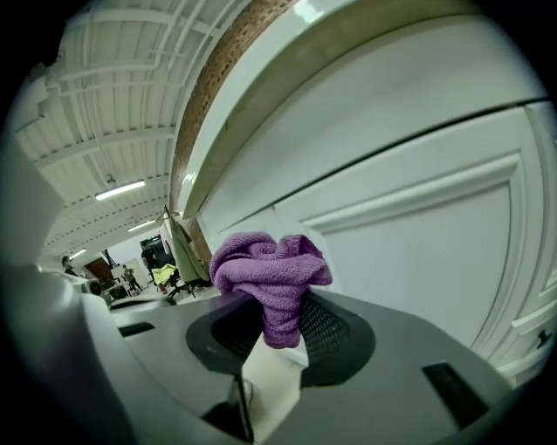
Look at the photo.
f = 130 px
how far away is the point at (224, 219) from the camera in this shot 26.2 centimetres
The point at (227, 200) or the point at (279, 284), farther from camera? the point at (227, 200)
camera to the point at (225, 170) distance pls 20.8 centimetres
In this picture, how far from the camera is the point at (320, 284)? 8.8 centimetres
